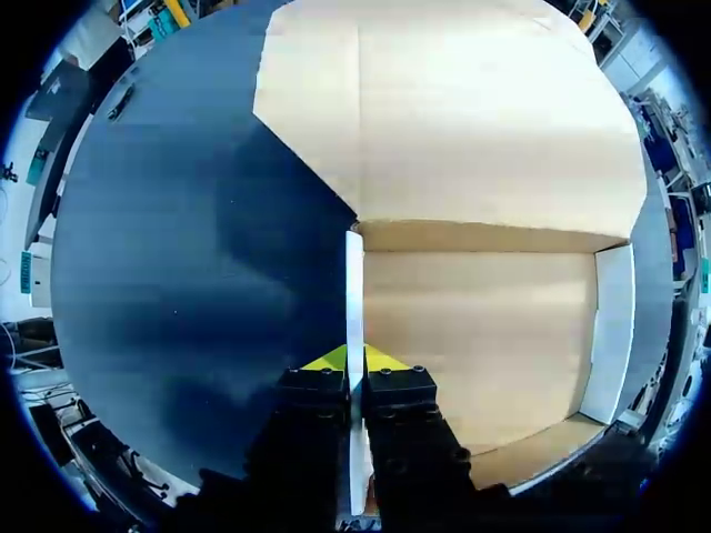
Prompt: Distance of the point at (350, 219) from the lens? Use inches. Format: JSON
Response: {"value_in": 5}

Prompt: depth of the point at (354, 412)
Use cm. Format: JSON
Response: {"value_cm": 9}

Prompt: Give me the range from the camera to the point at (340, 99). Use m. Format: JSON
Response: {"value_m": 0.07}

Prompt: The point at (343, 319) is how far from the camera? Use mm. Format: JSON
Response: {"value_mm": 111}

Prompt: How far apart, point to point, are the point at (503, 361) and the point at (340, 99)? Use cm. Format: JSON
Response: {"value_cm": 15}

